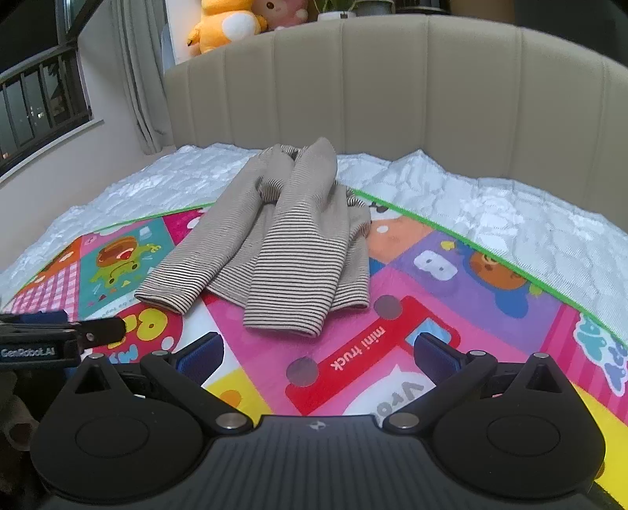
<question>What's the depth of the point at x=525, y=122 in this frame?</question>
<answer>~38.6 centimeters</answer>
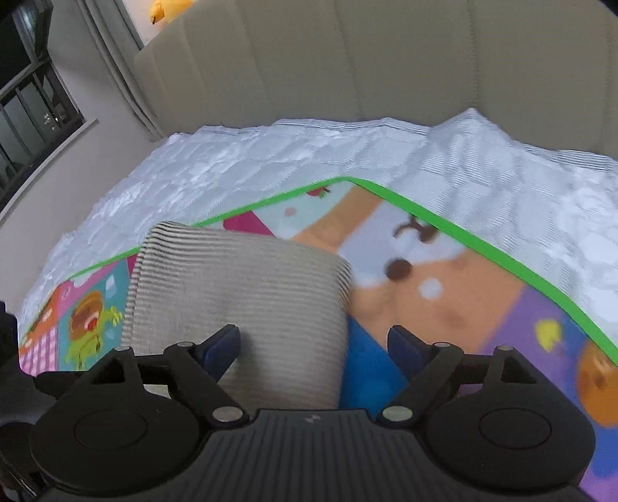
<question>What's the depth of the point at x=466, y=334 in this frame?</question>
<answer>~16.4 centimeters</answer>
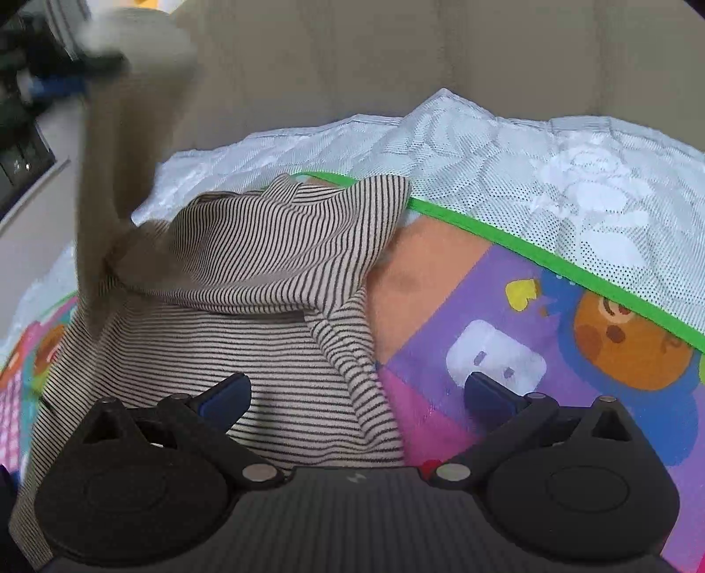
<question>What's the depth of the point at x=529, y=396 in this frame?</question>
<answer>~8.7 centimeters</answer>
